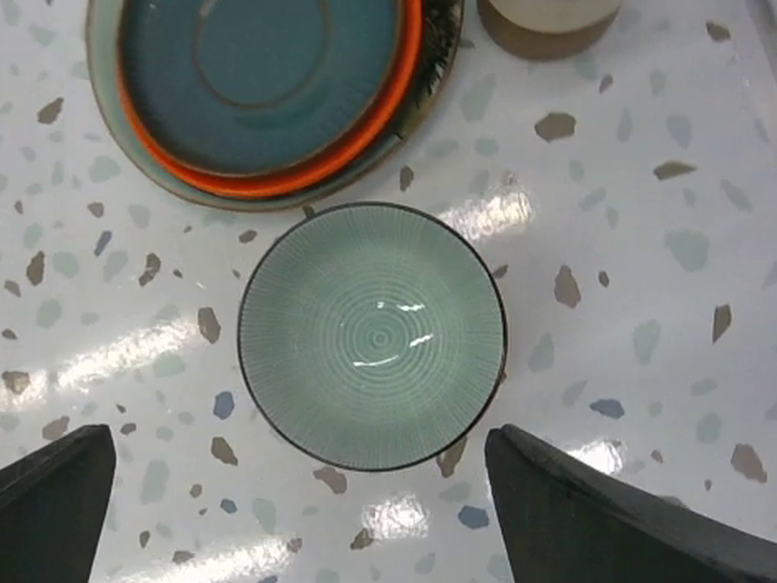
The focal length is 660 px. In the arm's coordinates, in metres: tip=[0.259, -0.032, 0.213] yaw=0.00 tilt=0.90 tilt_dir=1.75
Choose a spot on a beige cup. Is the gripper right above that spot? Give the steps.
Beige cup: at (548, 0)
Spot straight below the gripper: (376, 396)
Gap right in the image ≈ 0.074 m
Gap up in the image ≈ 0.159 m
Image right, in the arm's axes = (cos(yaw), sin(yaw)) = (cos(0.00), sin(0.00)) = (1.000, 0.000)
Image up, in the arm's axes = (-sin(yaw), cos(yaw)) = (0.000, 1.000)
Move = gap right × image right + gap up × image up = 0.074 × (1.000, 0.000) + 0.159 × (0.000, 1.000) = (0.074, 0.159) m
New position = tip + move = (0.259, -0.032) + (0.074, 0.159) = (0.333, 0.127) m
Distance to move = √(0.074² + 0.159²) = 0.175 m
Lined up (within 0.02 m)? 0.175 ≥ 0.02, so no
